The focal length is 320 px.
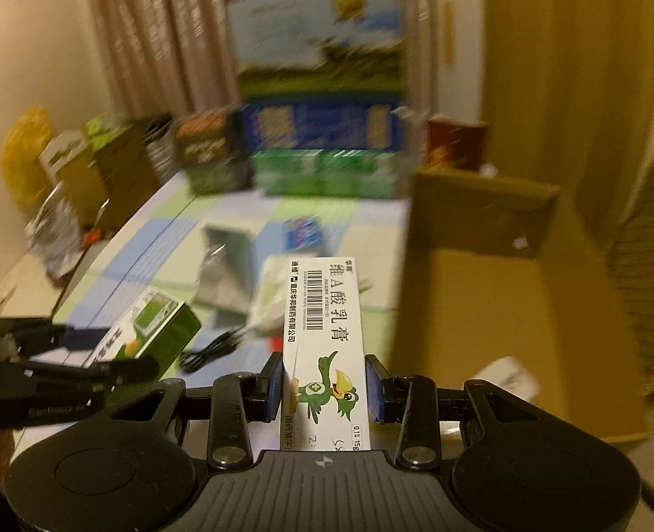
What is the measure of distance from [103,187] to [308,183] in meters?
0.981

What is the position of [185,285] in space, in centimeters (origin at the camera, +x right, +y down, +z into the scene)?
(-21.9, 2.8, 47.2)

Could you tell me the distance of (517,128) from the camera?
1.945 ft

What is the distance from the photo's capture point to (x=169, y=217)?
0.626 meters

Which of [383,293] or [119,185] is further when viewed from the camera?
[119,185]

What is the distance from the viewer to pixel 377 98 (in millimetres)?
454

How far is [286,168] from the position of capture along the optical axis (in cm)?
57.5

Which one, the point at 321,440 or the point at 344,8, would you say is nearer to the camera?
the point at 321,440

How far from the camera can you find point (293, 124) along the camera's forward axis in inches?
20.50

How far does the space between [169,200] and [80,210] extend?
784 mm

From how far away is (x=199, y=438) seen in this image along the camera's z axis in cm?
28.0

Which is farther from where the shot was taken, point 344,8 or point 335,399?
point 344,8

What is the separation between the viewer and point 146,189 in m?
1.357

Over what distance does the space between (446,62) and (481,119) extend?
0.404 meters

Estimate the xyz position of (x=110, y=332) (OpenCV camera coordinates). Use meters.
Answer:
(-0.177, 0.052, 0.219)

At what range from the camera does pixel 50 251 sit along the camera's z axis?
0.929m

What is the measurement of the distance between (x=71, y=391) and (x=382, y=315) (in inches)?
13.33

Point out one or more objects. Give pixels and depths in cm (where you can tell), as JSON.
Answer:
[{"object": "black cable", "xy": [212, 350]}, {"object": "open cardboard box", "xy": [498, 288], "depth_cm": 40.0}, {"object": "green bird", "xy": [315, 390], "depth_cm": 12.2}, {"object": "white packet", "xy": [506, 374]}]
